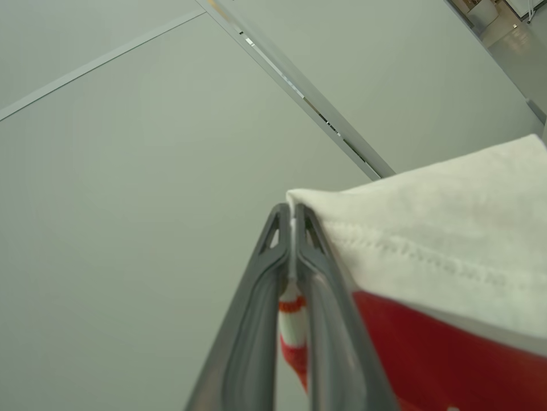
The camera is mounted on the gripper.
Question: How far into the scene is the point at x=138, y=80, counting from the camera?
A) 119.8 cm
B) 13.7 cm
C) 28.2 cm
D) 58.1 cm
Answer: D

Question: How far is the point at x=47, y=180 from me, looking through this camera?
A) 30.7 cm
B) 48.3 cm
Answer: B

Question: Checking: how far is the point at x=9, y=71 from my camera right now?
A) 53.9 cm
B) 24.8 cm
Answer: A

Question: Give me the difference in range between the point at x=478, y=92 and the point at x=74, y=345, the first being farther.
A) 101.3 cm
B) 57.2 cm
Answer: B

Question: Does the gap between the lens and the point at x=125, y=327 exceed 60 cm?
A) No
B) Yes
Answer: A

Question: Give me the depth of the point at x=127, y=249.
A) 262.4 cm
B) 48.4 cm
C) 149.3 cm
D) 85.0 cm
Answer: B

